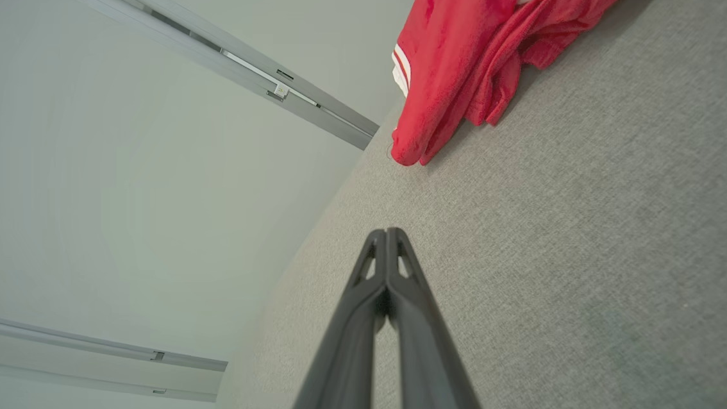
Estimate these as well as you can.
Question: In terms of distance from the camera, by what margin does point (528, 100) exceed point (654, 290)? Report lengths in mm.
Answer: ~76mm

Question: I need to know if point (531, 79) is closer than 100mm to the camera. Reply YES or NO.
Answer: NO

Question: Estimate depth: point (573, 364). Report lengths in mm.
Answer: ~125mm

